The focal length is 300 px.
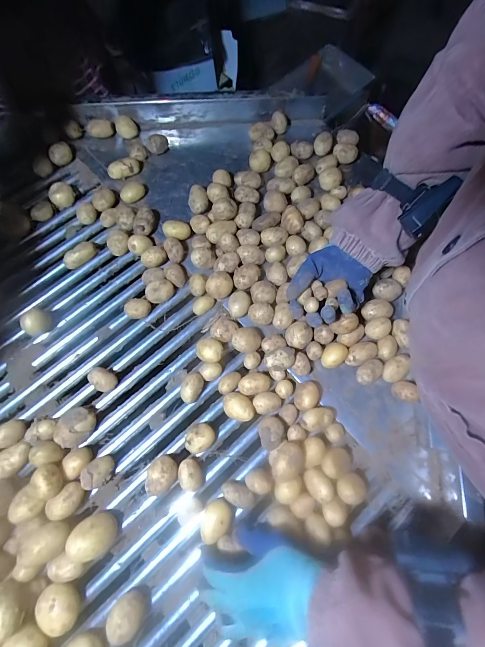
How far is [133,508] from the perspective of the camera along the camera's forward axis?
414mm

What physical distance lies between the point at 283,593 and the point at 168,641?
192mm

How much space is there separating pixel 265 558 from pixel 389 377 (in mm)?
286

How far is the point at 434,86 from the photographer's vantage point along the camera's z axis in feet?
1.094

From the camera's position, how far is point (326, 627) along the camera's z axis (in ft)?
0.835

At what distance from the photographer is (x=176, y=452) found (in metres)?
0.439

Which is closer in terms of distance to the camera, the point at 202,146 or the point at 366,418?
the point at 366,418

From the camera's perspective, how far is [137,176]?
1.944 ft

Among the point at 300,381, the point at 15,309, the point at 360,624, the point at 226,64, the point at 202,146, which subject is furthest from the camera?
the point at 226,64

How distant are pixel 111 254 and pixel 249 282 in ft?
0.858

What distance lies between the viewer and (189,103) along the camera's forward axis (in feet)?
1.981

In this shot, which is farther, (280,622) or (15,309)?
(15,309)

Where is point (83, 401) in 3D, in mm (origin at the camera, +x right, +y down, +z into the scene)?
(-240, 119, 460)

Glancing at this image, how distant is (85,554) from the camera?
14.11 inches

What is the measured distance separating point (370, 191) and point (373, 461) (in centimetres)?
37.8

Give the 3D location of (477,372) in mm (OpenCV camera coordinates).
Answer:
(187, 39, 240)

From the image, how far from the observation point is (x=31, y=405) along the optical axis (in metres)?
0.465

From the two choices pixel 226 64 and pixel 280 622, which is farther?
pixel 226 64

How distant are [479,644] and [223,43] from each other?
1.393m

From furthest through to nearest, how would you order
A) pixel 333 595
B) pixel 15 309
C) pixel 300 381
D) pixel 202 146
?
pixel 202 146 → pixel 15 309 → pixel 300 381 → pixel 333 595

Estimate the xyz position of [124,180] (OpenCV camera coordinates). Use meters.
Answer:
(-0.227, -0.274, 0.590)

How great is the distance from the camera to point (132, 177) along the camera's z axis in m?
0.590

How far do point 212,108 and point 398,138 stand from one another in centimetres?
40.5
